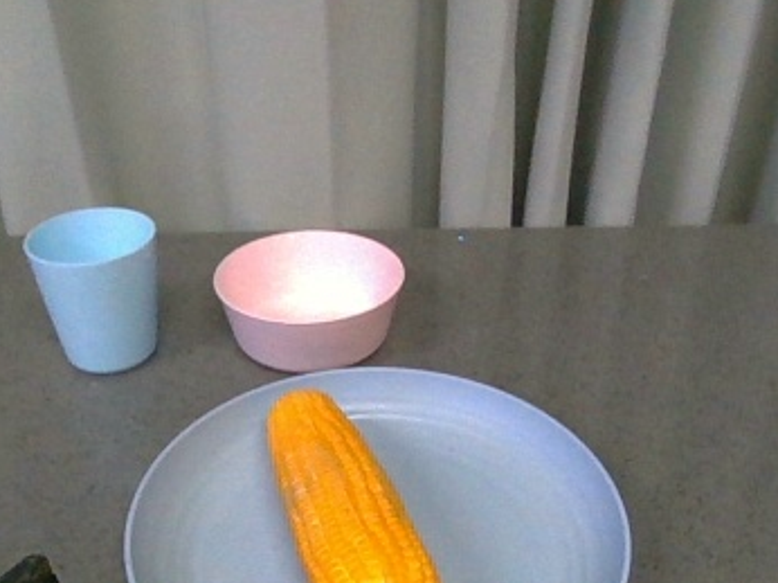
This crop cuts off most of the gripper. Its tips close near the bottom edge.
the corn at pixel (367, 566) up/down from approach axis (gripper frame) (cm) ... down by 17
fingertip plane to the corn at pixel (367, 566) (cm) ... 19
